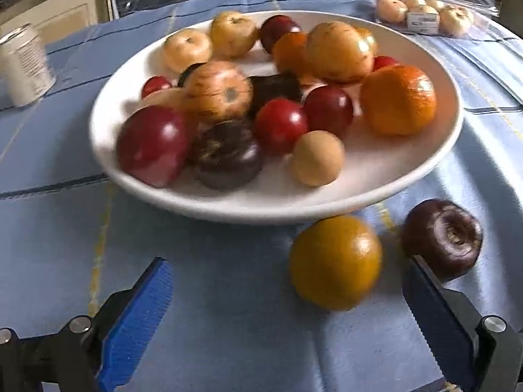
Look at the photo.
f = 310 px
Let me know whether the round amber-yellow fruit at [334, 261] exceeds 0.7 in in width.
yes

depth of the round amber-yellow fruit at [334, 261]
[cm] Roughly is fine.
12 cm

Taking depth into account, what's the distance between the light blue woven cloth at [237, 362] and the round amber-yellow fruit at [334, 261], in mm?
59 mm

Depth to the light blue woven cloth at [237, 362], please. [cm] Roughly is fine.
11 cm

